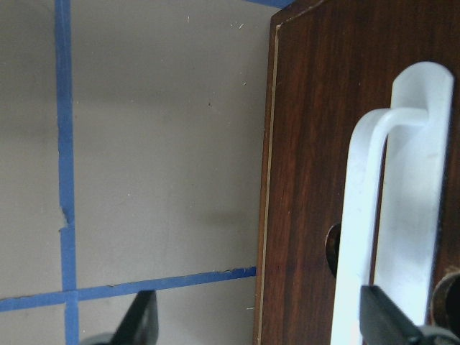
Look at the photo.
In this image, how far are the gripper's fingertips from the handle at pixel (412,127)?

105 mm

